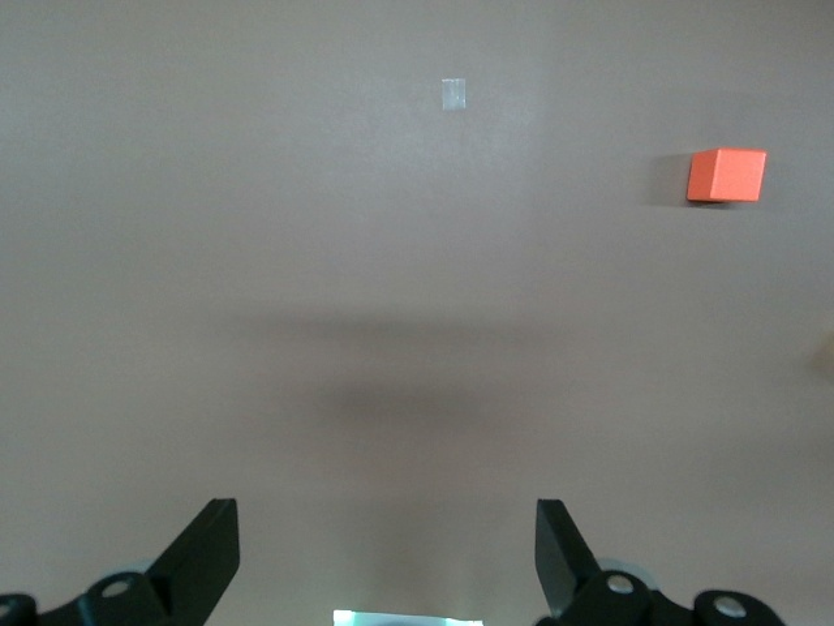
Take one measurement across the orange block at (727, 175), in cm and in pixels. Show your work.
Physical size ≈ 5.2 cm
Edges: (727, 148), (727, 201)
Size in the image = 201 − 148 = 53 px
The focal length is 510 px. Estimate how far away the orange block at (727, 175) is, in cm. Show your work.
Distance from the camera = focal length × physical size ÷ size in the image = 510 × 5.2 ÷ 53 = 50.0 cm
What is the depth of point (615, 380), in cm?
58.6
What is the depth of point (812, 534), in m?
0.63
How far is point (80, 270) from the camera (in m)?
0.55
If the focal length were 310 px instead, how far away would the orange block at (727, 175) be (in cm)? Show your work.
Distance from the camera = focal length × physical size ÷ size in the image = 310 × 5.2 ÷ 53 = 30.4 cm
